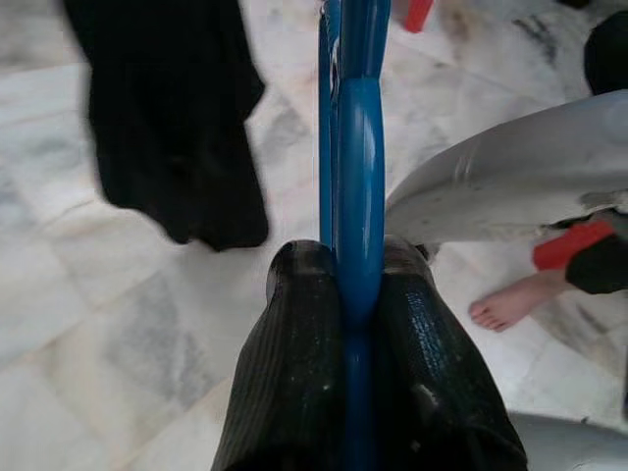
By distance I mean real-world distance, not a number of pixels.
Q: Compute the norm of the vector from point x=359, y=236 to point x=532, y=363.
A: 97.8 cm
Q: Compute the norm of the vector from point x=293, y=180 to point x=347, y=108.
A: 83.3 cm
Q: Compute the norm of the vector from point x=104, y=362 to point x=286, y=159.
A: 54.7 cm
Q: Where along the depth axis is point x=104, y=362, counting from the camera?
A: 68.6 cm
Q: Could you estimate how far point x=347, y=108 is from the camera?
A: 7.1 cm
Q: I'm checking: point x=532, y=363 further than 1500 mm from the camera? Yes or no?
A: no
